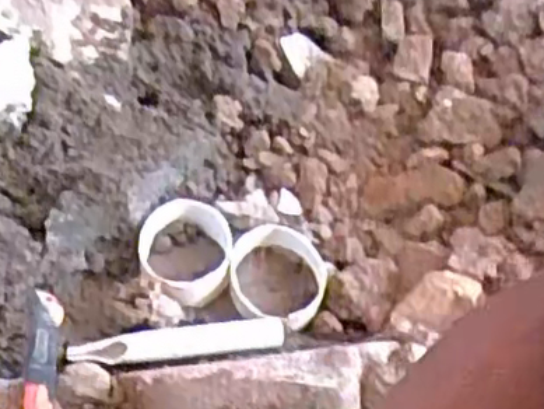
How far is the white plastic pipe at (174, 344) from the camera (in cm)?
76.9
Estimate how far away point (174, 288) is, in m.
0.819
